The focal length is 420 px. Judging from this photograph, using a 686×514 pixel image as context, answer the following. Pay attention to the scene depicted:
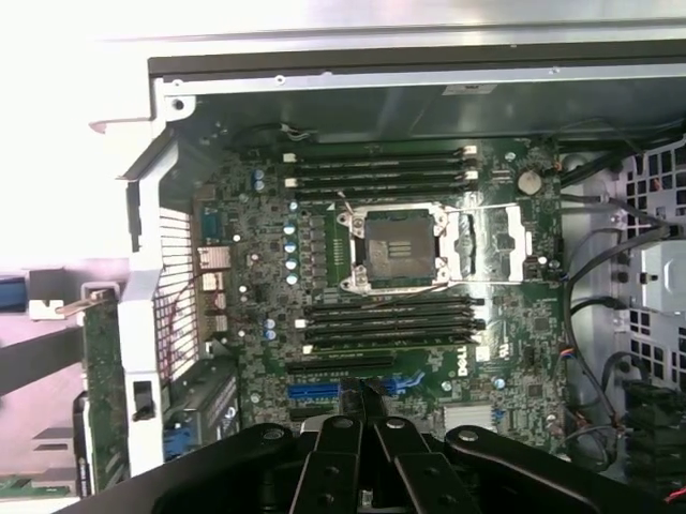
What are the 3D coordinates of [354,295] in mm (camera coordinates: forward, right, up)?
(359, 10, -28)

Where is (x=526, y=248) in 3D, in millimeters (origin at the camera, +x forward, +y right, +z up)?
(307, 135, 9)

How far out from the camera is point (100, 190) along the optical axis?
369 mm

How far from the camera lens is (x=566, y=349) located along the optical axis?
1.155 feet

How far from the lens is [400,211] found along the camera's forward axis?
0.358 metres

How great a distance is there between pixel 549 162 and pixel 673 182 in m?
0.090

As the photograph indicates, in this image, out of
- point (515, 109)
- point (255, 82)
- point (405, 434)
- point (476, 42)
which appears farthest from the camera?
point (476, 42)

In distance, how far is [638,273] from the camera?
289mm

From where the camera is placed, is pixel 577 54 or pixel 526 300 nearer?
pixel 577 54

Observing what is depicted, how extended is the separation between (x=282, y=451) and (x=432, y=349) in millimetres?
285

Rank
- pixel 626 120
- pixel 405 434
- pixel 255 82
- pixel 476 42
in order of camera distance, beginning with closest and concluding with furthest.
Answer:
pixel 405 434 → pixel 255 82 → pixel 626 120 → pixel 476 42

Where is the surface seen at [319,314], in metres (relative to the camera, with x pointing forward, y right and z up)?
(0.357, -0.019, -0.044)

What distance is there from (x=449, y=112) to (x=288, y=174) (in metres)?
0.133

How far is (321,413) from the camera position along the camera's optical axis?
0.362 meters

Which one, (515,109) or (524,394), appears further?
(524,394)

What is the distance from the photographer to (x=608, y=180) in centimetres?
38.1

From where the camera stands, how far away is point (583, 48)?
0.694 ft

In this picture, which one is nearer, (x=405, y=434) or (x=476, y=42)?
(x=405, y=434)

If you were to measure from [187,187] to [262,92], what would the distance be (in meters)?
0.104

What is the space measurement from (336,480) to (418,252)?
29.1 centimetres

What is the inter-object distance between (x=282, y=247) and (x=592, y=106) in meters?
0.248

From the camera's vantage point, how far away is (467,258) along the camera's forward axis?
0.358 metres

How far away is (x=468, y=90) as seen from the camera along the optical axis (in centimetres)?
24.6
